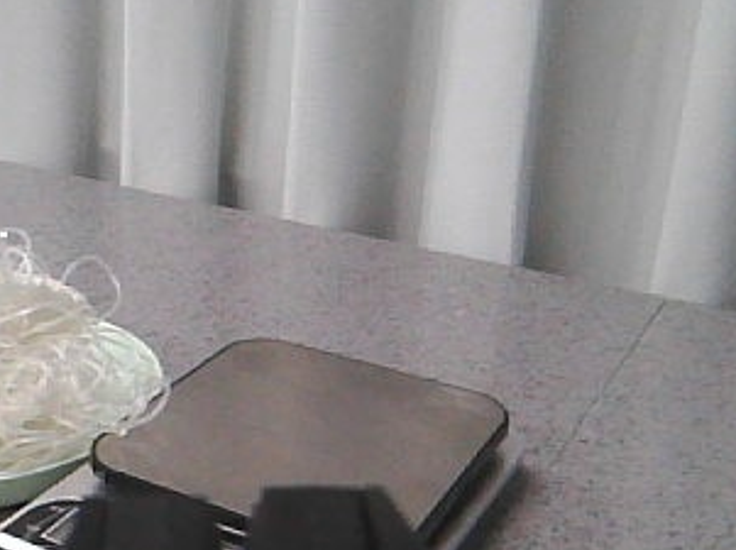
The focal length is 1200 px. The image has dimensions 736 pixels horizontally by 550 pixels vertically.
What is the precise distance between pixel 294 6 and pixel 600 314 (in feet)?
0.944

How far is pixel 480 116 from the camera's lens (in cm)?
80.2

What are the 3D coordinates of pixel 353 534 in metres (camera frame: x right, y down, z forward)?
(-0.001, 0.022, 0.104)

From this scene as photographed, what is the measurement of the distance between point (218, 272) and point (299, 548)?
67.0 centimetres

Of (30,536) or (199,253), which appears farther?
(199,253)

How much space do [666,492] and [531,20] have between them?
328mm

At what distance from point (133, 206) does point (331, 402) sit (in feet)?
1.315

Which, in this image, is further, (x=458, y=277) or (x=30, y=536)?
(x=458, y=277)

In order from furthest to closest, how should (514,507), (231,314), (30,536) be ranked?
(231,314)
(514,507)
(30,536)

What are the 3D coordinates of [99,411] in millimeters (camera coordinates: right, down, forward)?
(-115, 59, 509)

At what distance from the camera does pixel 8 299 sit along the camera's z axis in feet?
1.722

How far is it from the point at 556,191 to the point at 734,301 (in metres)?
0.127

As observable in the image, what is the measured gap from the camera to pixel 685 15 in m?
0.749

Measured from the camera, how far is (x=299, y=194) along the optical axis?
2.860 ft

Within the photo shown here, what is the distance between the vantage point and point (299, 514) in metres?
0.107

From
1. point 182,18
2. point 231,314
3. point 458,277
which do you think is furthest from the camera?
point 182,18

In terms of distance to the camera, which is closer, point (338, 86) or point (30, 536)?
point (30, 536)

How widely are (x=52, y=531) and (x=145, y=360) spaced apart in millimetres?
160

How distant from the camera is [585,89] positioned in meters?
0.792

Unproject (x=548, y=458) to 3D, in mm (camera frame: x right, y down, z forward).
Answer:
(82, 84, 573)

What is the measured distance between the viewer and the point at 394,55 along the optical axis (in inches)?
33.14

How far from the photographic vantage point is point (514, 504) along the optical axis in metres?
0.531

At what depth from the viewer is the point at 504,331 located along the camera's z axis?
27.96 inches
